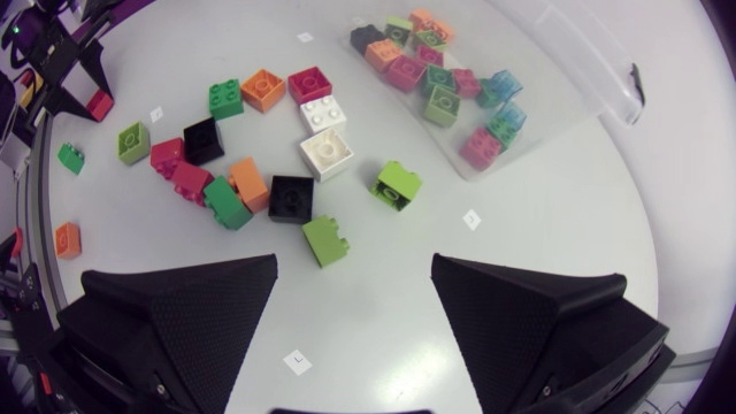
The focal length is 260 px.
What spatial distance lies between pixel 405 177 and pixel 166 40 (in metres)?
0.384

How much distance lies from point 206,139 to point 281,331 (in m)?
0.167

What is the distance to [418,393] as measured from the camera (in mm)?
168

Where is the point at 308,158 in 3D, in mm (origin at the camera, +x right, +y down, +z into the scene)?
(-38, -28, 202)

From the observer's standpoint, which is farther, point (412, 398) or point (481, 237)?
point (481, 237)

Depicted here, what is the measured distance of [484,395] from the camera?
5.6 cm

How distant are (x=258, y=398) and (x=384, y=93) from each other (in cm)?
31.0

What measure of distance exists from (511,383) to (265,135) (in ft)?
0.793

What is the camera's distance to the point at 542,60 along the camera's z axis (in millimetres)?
103

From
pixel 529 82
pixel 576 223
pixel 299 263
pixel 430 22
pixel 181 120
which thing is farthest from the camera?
pixel 576 223

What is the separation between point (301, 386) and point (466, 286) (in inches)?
6.49

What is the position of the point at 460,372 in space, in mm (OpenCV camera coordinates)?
(91, 157, 178)

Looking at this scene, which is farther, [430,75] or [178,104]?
[178,104]

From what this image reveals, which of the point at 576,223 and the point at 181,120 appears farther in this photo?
the point at 576,223

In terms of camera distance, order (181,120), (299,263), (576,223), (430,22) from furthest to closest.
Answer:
(576,223)
(181,120)
(299,263)
(430,22)

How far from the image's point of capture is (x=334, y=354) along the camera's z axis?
173 mm

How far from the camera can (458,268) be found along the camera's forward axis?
84 millimetres

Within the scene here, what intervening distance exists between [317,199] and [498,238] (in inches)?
6.86

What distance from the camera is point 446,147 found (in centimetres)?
23.6

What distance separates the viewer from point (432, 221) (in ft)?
0.727

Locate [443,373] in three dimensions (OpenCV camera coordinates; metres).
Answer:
(0.073, 0.153, 0.177)

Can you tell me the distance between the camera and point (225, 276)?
64mm

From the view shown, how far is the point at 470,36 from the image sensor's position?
0.444 ft
